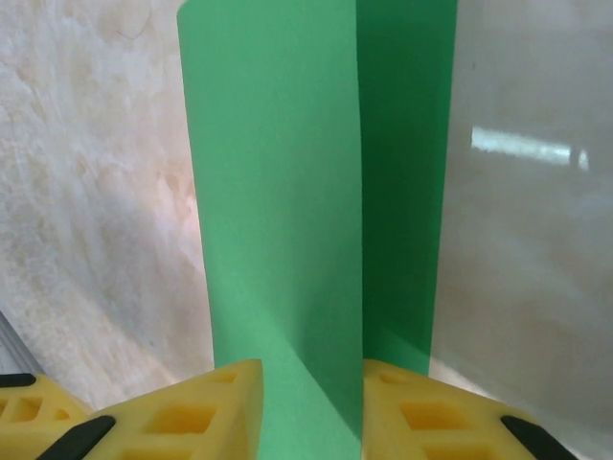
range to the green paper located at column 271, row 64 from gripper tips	7.7 cm
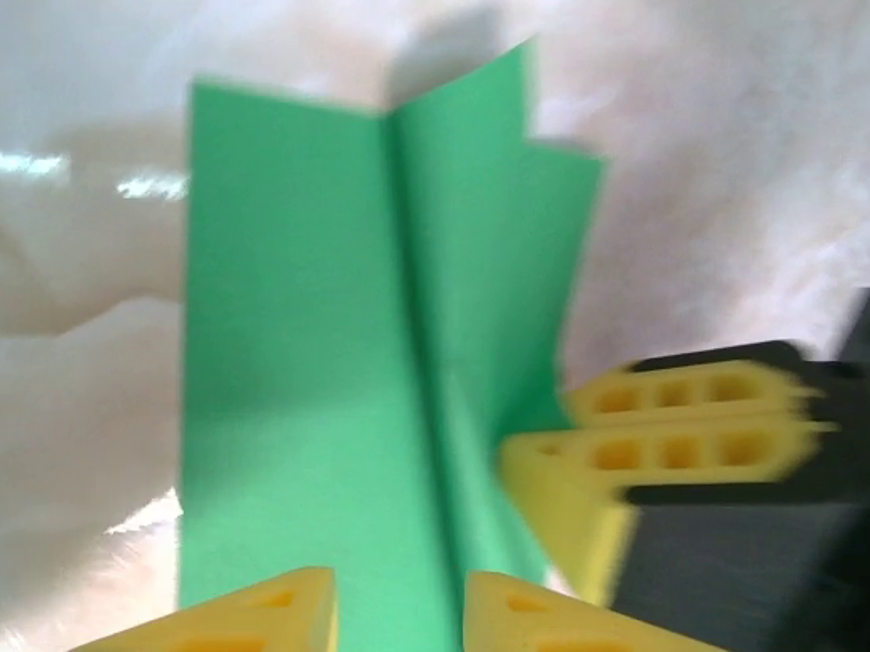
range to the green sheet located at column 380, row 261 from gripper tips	5.7 cm
